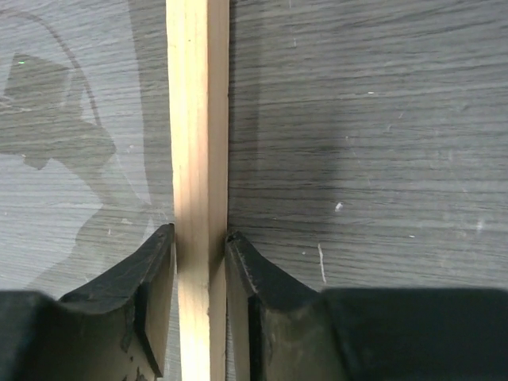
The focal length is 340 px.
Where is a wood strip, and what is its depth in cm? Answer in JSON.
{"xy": [196, 16], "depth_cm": 11.3}
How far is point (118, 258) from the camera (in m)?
0.182
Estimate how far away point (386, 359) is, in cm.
3.0
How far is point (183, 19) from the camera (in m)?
0.115
